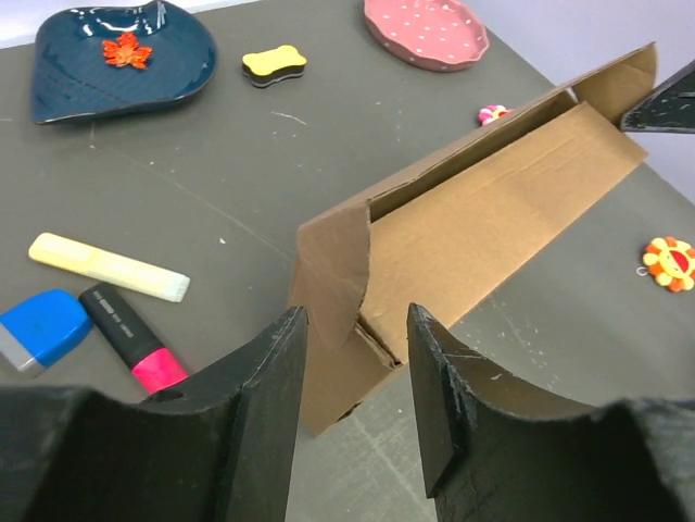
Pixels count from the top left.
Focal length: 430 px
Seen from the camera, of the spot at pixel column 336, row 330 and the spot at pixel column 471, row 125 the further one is the spot at pixel column 471, row 125.
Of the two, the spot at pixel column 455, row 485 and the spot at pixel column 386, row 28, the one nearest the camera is the spot at pixel column 455, row 485.
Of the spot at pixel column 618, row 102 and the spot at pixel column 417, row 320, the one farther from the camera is the spot at pixel column 618, row 102.
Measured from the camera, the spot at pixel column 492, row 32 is 704 mm away.
